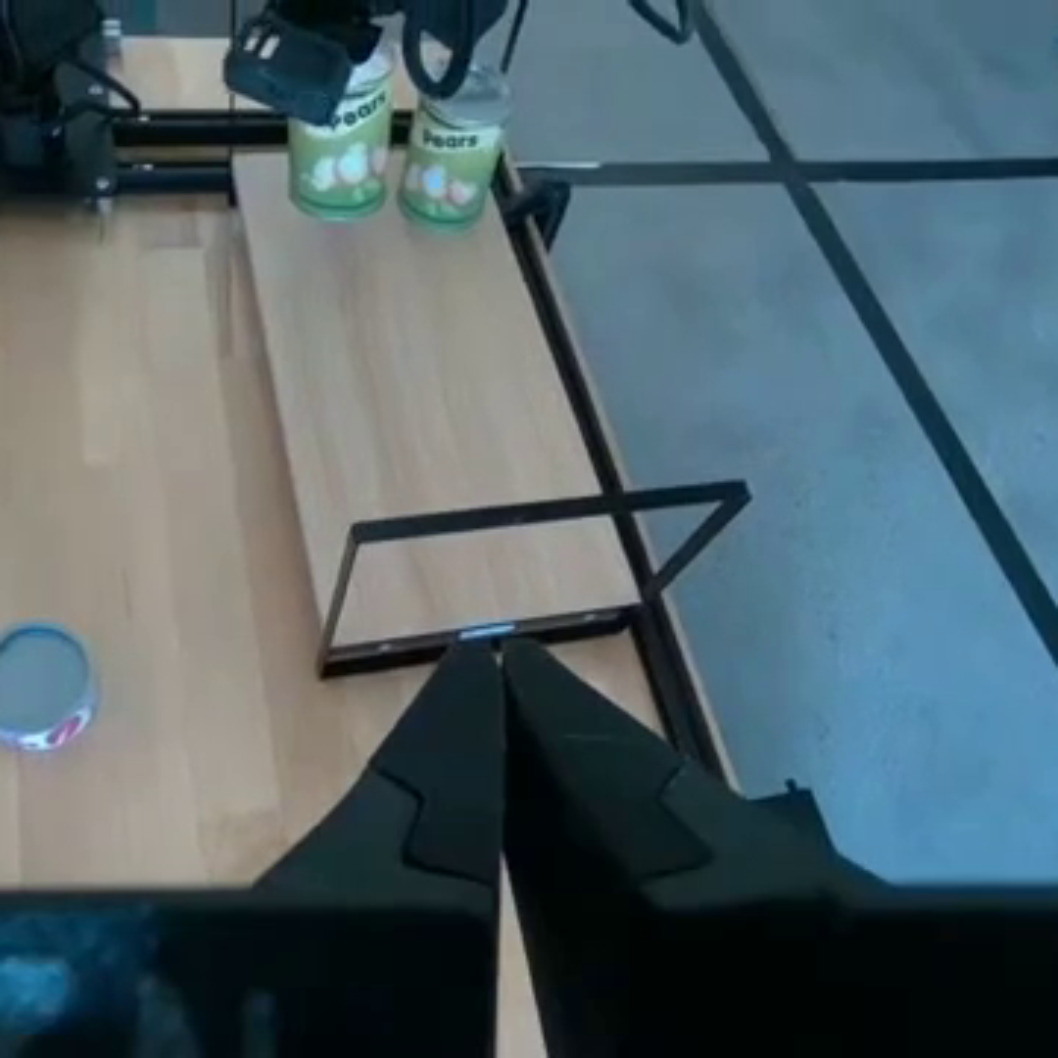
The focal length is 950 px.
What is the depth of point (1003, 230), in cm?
233.7
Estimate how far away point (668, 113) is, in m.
2.362
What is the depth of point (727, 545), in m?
1.710
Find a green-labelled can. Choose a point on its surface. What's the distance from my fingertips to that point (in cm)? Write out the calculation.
Where the fingertips would meet: at (484, 684), depth ≈ 10.9 cm
Green-labelled can: at (456, 145), depth ≈ 65.0 cm
Ahead = object depth − fingertip depth = 65.0 − 10.9 = 54.1 cm
Right of the fingertips ≈ 3.4 cm
Down from the fingertips ≈ -27.7 cm
Straight-line distance = √(ahead² + right² + down²) = √(54.1² + 3.4² + (-27.7)²) = 60.9 cm
